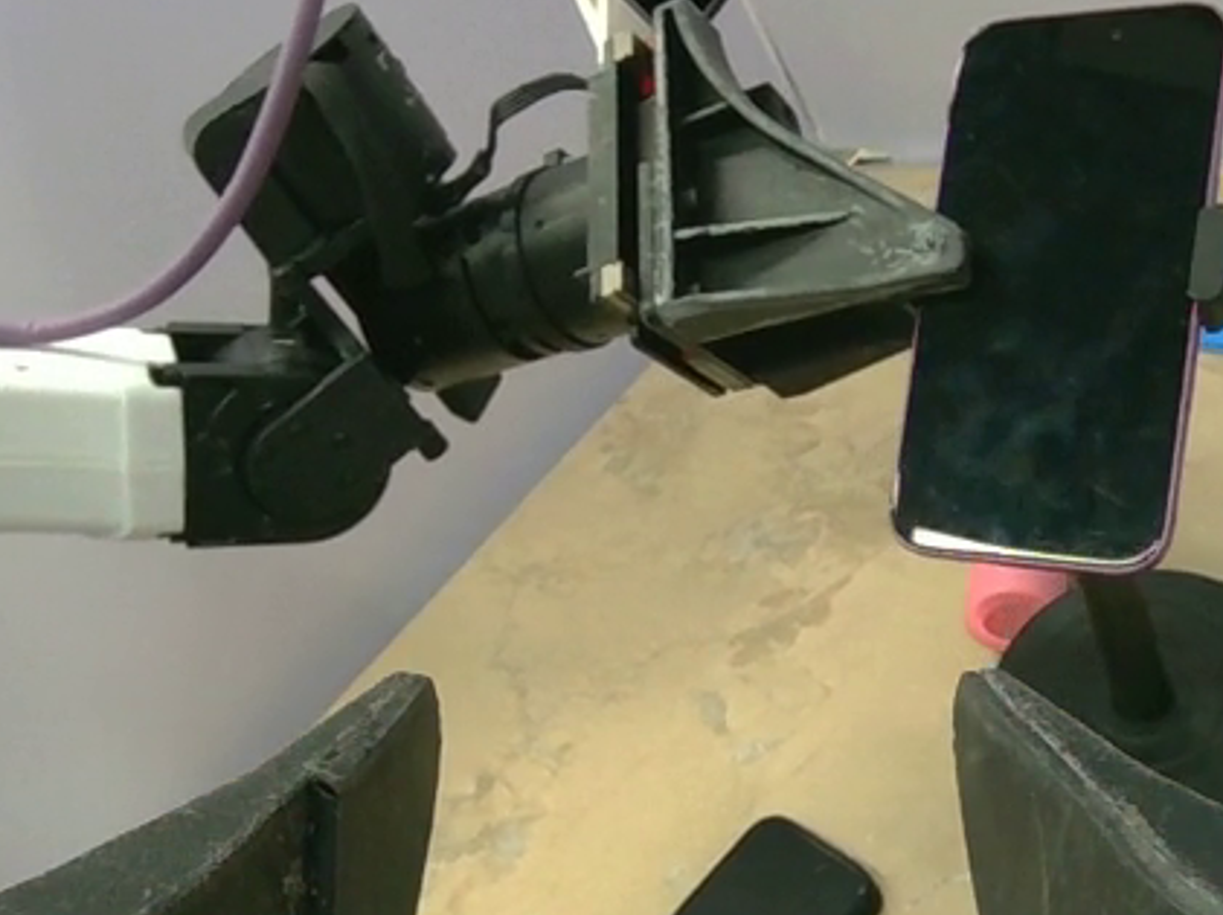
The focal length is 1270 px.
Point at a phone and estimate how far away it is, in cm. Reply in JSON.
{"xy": [1058, 350], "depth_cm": 30.9}
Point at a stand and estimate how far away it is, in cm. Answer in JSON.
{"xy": [1160, 655], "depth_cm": 40.8}
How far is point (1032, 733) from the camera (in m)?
0.119
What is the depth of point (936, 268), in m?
0.318
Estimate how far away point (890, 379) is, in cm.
74.3
